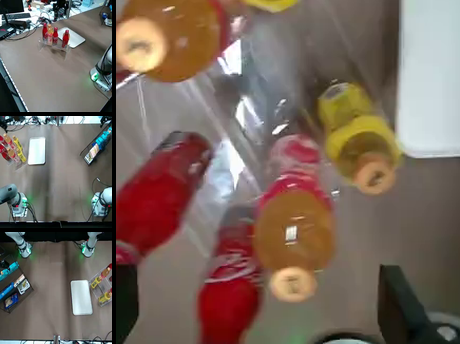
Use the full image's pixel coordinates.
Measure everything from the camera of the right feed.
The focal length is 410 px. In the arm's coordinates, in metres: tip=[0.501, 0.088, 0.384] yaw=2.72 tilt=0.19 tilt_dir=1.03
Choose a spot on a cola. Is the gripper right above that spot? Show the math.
Cola: pixel (220, 307)
Going straight down, the gripper lands at: (288, 83)
Gap right in the picture ≈ -0.043 m
Gap up in the picture ≈ -0.115 m
Picture right, in the arm's axes = (cos(yaw), sin(yaw)) = (cos(2.72), sin(2.72)) = (-0.912, 0.409)
Picture up, in the arm's axes = (-sin(yaw), cos(yaw)) = (-0.409, -0.912)
Move = gap right · picture right + gap up · picture up = -0.043 · (-0.912, 0.409) + (-0.115) · (-0.409, -0.912) = (0.086, 0.087) m
New position = tip + move = (0.501, 0.088) + (0.086, 0.087) = (0.587, 0.175) m
Length of the move = √(0.086² + 0.087²) = 0.122 m
Lined up (within 0.02 m)? 0.122 ≥ 0.02, so no
